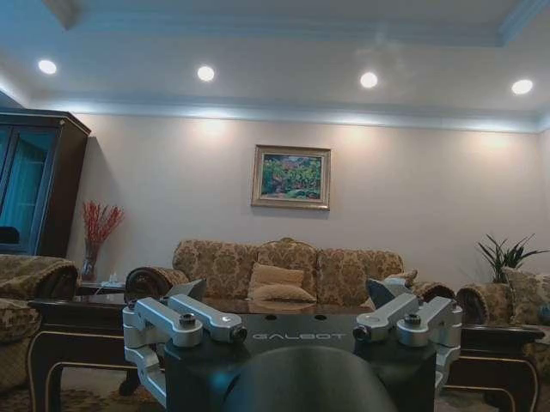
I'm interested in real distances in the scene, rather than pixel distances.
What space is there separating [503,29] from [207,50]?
2.367 metres

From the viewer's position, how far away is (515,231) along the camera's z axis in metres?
3.318

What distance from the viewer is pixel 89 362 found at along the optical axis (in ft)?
3.486

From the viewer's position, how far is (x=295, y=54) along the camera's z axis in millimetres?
2899

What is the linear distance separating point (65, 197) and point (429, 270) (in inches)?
140.78

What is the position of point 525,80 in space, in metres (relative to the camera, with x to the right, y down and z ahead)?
(2.322, -1.180, 3.045)

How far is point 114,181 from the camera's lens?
3.443 metres

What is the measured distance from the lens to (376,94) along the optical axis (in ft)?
11.183

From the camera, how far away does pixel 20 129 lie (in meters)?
3.135

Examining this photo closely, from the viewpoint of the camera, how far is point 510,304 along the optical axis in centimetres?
192.5

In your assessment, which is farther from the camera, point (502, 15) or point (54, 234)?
point (54, 234)

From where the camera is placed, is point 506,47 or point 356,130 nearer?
point 506,47

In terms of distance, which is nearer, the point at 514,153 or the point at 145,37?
the point at 145,37

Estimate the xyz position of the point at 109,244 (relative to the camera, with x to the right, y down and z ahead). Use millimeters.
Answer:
(-1587, 347, 3285)

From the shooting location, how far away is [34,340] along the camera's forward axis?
1076 mm

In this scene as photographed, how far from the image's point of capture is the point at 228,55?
9.702 feet

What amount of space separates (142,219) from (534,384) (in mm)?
3154

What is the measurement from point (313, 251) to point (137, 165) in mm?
2008

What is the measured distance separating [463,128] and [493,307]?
230.5 cm

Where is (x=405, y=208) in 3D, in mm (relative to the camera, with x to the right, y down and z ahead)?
(1343, -8, 3371)

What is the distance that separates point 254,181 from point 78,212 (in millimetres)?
1806
